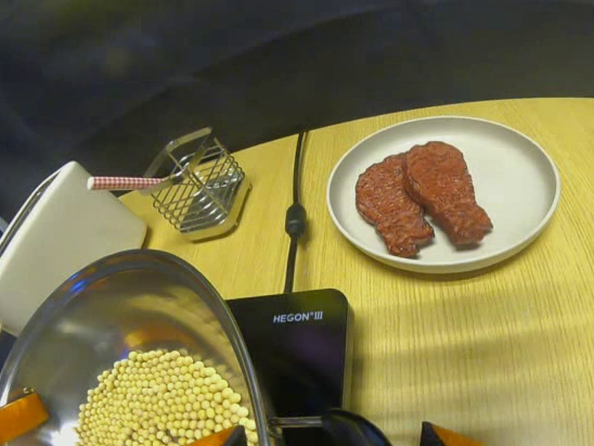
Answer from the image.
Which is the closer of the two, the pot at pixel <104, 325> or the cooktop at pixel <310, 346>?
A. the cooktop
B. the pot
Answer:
A
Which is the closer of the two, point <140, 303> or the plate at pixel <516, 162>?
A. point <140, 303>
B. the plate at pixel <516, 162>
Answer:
A
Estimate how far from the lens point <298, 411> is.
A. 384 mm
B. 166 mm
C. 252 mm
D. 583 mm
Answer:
B
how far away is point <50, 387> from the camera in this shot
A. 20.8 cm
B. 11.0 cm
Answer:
A
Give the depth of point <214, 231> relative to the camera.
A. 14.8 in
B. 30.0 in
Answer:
A
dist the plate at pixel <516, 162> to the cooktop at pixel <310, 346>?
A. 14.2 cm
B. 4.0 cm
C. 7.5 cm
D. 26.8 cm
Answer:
D
